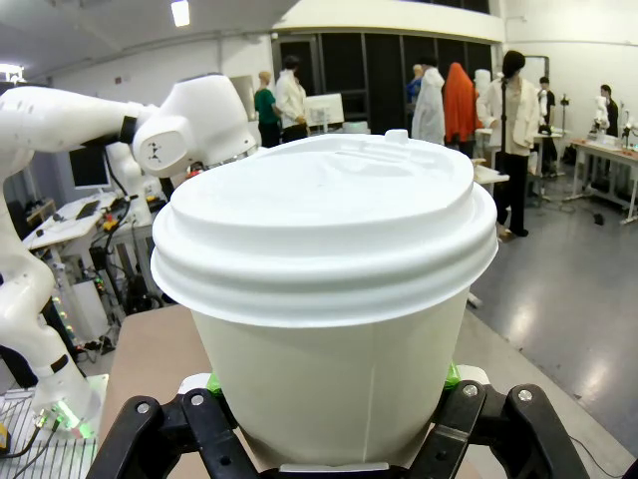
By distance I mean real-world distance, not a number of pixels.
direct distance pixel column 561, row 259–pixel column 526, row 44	6.08 metres
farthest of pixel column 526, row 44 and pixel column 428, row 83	pixel column 526, row 44
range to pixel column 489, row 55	6.76 metres
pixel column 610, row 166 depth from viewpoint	3.57 metres
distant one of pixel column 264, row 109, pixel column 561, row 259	pixel column 264, row 109
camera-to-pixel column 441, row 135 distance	3.34 metres
